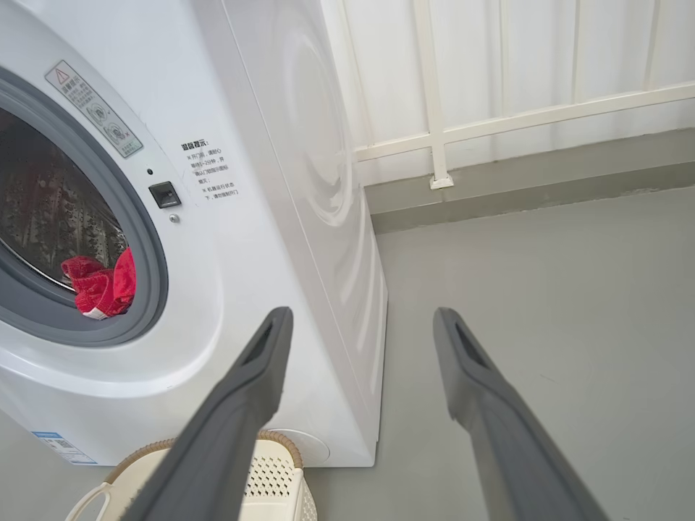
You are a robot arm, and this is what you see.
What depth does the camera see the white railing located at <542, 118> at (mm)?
944 mm.
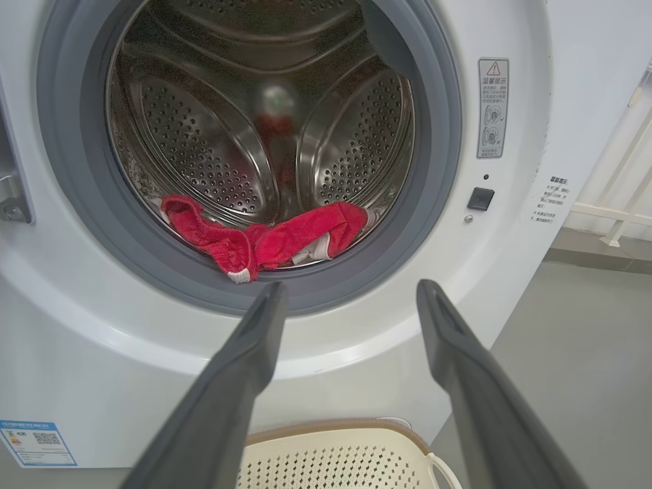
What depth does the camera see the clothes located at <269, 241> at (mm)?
397 mm.
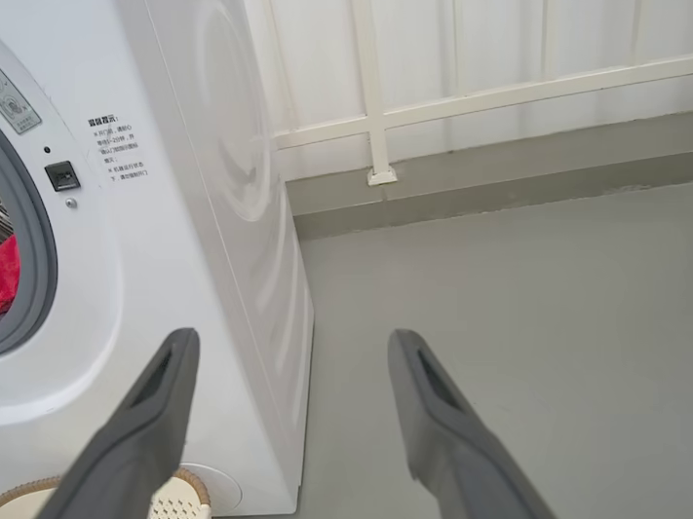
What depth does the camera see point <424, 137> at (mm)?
1205 mm.
